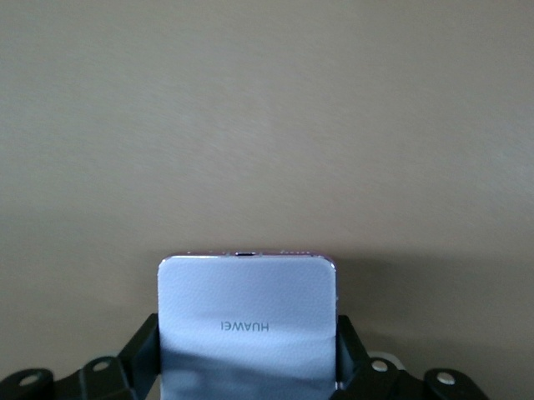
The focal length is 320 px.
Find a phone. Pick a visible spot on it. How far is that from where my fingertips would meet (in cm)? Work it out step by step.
Where the fingertips would meet: pixel (249, 325), depth ≈ 16.4 cm
Phone: pixel (249, 318), depth ≈ 12.9 cm
Ahead = object depth - fingertip depth = 12.9 - 16.4 = -3.5 cm
Right of the fingertips ≈ 0.2 cm
Down from the fingertips ≈ -1.6 cm
Total distance = √(ahead² + right² + down²) = √((-3.5)² + 0.2² + (-1.6)²) = 3.9 cm
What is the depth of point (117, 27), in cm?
16.5
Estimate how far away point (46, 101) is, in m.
0.168
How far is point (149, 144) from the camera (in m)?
0.165
